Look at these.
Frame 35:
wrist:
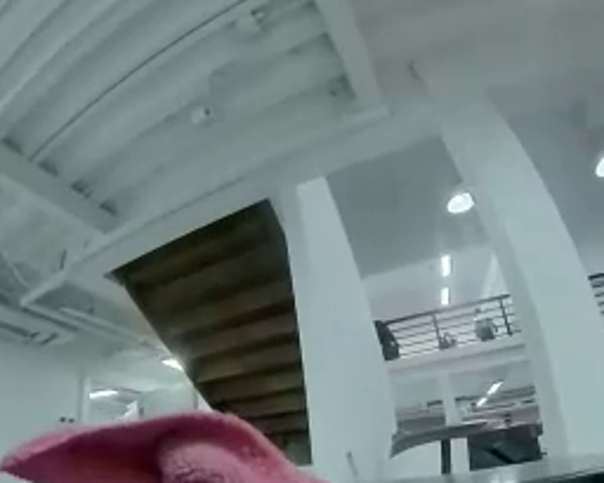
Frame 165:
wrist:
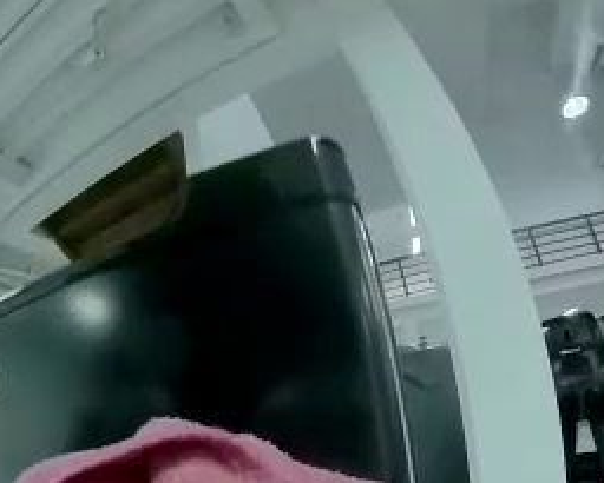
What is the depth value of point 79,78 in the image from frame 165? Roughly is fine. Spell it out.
One hundred seventy centimetres.
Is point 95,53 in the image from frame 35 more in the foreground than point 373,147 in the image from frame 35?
Yes.
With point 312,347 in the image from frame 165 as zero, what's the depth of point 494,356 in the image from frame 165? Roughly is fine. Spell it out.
Seventy-one centimetres.
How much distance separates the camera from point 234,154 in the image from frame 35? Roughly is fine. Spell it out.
One hundred ninety-seven centimetres.
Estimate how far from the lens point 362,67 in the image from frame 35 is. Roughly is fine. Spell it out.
One hundred sixty centimetres.
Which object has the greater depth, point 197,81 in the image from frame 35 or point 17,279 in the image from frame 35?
Point 17,279 in the image from frame 35.
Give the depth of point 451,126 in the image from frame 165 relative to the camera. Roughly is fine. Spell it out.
One hundred thirteen centimetres.
